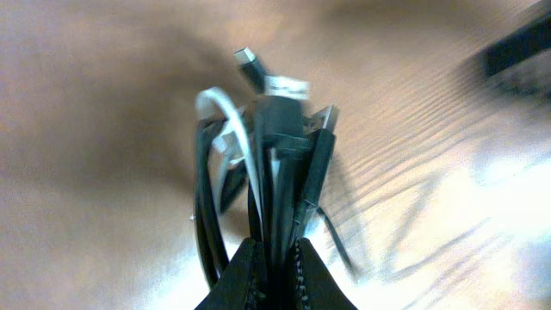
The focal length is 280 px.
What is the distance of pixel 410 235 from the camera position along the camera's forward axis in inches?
9.83

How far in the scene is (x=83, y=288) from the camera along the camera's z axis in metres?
0.180

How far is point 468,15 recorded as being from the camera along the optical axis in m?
0.317

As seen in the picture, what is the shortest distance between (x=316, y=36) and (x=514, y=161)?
252 mm

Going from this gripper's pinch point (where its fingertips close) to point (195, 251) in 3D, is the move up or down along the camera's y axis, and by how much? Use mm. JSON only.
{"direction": "down", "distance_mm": 35}

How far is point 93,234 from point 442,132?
0.313 meters

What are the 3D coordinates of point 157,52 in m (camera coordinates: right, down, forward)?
(-0.094, -0.080, 0.217)

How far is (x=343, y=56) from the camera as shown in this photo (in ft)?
0.861

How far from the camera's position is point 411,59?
284 mm

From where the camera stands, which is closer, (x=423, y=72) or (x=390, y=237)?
(x=390, y=237)

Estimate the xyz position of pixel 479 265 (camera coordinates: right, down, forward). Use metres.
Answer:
(0.193, 0.106, 0.264)

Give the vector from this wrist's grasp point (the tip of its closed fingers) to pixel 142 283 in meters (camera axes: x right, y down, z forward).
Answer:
(-0.091, 0.054, 0.094)

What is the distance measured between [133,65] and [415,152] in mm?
255

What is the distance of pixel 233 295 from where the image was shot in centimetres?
5.9

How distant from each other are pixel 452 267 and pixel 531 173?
0.493 feet

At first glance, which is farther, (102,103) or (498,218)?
(498,218)

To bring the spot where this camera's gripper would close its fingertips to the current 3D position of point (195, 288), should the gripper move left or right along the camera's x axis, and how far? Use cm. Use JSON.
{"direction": "left", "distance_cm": 5.8}

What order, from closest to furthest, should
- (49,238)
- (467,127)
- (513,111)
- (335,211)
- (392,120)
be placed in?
1. (49,238)
2. (335,211)
3. (392,120)
4. (467,127)
5. (513,111)

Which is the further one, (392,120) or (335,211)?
(392,120)

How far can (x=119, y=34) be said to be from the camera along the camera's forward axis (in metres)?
0.212

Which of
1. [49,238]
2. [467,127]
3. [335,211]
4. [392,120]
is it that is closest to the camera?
[49,238]

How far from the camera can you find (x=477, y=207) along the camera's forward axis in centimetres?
27.5

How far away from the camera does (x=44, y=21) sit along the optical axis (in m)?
0.199

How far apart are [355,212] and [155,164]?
16.5cm

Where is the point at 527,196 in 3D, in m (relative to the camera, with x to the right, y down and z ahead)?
(0.266, 0.044, 0.295)

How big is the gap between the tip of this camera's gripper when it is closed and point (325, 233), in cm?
14.3

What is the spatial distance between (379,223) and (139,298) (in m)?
0.194
